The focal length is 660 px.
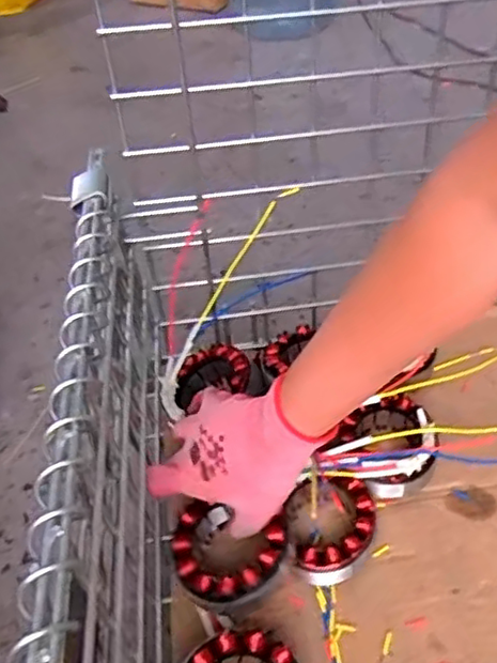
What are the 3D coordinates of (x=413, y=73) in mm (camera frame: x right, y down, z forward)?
(131, -205, 497)

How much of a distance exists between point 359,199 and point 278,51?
15.8 cm

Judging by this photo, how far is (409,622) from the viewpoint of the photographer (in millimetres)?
515

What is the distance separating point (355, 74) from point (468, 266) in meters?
0.240

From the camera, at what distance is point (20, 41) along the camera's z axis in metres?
1.615

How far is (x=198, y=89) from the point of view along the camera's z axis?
487 mm

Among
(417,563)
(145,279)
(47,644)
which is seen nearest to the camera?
(47,644)

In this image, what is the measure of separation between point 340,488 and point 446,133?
313 mm

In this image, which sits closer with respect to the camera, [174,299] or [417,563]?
[417,563]

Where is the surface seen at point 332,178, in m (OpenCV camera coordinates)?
(0.073, -0.134, 0.557)

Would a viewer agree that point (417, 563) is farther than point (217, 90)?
Yes

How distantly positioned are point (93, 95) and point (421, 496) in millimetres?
1117

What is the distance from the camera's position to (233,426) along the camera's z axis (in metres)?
0.472

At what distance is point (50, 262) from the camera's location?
3.385 ft

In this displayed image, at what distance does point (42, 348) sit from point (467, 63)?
0.654 m

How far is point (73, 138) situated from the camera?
1.265 m

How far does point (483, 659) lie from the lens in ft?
1.613

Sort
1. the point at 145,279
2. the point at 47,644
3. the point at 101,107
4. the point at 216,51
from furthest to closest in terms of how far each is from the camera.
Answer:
the point at 101,107, the point at 145,279, the point at 216,51, the point at 47,644

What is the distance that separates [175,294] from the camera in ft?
2.083

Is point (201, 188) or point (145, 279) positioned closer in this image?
point (201, 188)

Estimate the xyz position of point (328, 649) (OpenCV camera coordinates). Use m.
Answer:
(0.060, 0.226, 0.514)

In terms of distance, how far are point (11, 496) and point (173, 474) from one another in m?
0.346

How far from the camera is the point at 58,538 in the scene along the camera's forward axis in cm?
31.3
